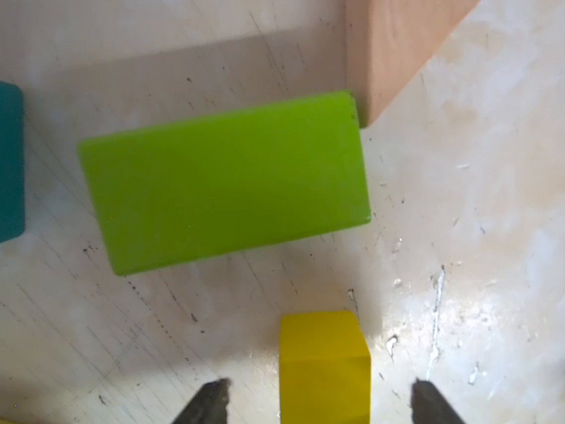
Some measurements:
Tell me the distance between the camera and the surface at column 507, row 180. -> About 4.0 inches.
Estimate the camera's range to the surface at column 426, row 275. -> About 4.3 inches.
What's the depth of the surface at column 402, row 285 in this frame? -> About 4.3 inches.
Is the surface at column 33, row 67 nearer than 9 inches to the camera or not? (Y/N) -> Y.
